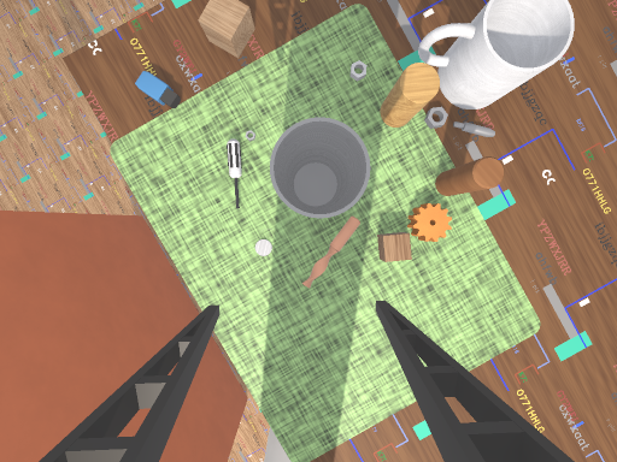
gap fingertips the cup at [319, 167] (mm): 232
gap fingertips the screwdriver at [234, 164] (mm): 234
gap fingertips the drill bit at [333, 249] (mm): 206
